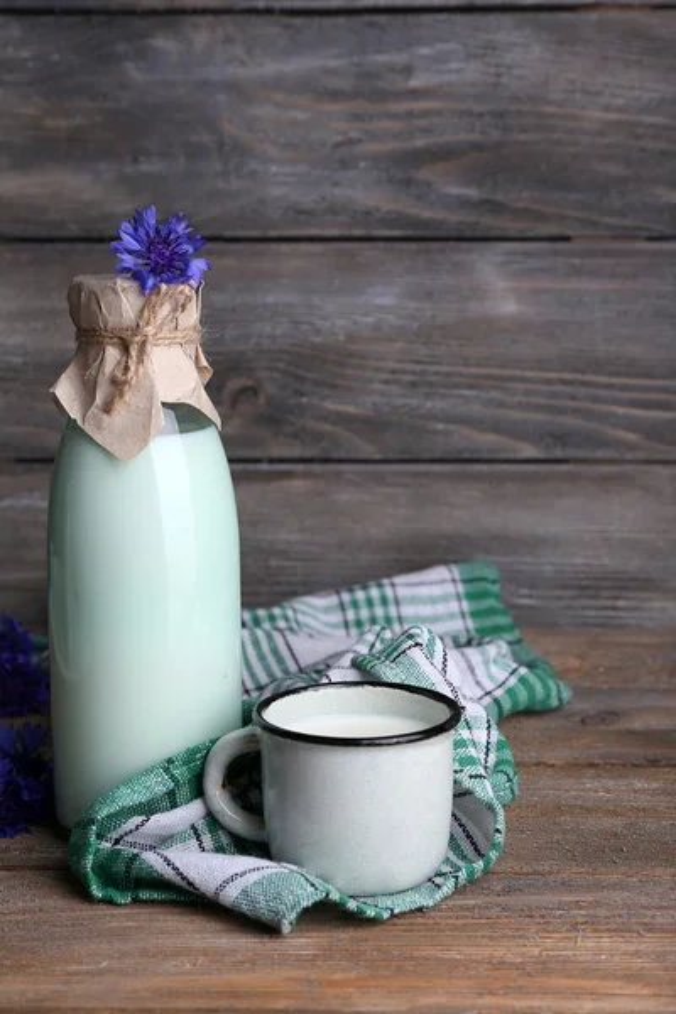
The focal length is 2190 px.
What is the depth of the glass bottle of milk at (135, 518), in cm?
93.3
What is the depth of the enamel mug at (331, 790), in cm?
87.3
